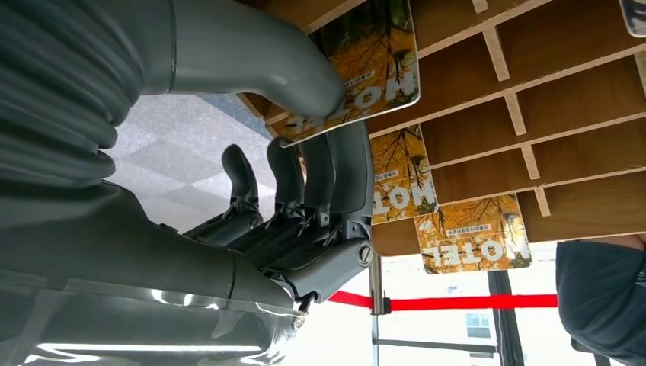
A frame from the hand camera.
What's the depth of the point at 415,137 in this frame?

129 millimetres.

